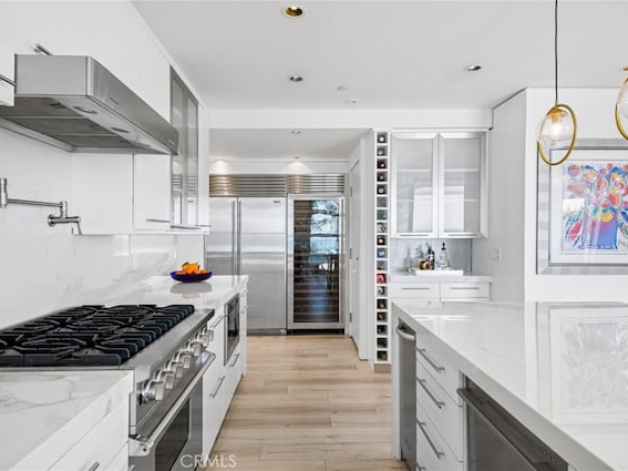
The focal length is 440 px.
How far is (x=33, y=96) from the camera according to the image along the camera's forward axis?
1.27 metres

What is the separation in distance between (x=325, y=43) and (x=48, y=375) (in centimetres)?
243

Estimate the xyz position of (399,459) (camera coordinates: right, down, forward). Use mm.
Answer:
(484, 1270, 2523)

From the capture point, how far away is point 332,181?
236 inches

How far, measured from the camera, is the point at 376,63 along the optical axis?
320 cm

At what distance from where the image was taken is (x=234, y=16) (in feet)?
8.03

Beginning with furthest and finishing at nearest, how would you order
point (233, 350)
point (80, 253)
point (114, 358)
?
point (233, 350), point (80, 253), point (114, 358)

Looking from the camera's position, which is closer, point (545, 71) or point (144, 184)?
point (144, 184)

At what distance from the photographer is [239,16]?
8.03 feet

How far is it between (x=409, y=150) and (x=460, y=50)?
5.22 feet

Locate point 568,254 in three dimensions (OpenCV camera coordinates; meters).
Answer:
(2.14, 0.16, 3.76)

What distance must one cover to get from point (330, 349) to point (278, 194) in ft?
7.12

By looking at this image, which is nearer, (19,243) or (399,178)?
(19,243)

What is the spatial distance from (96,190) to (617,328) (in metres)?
2.32

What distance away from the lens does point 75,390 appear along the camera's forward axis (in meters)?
1.04

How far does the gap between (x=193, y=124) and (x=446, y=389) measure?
2.90 metres

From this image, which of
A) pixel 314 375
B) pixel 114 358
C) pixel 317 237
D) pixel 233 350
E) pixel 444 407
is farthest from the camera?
pixel 317 237

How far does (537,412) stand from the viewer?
93 centimetres

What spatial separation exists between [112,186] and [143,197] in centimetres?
15

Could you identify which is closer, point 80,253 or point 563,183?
point 80,253

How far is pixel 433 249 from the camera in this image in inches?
194

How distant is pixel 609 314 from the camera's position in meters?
2.06

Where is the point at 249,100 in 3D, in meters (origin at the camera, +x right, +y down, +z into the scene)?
(-0.59, -1.23, 4.03)
